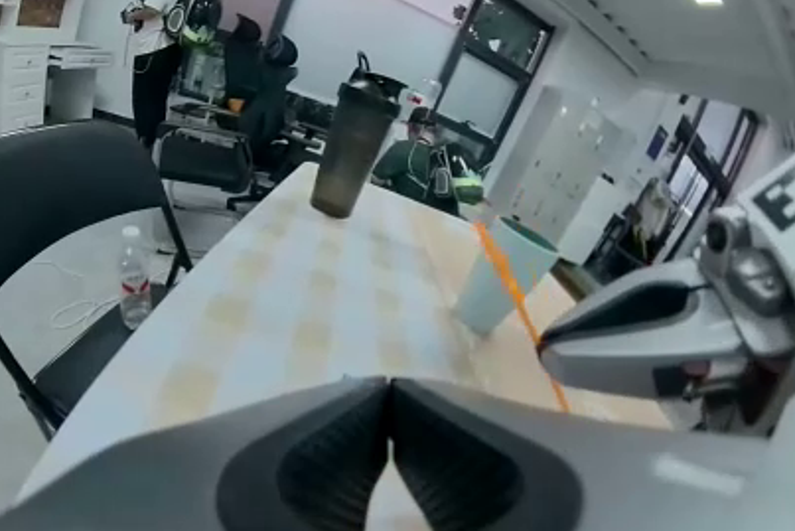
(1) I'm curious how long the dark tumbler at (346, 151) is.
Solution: 20.9 cm
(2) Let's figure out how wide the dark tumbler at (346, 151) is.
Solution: 7.7 cm
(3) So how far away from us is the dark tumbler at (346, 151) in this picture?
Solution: 40.4 cm
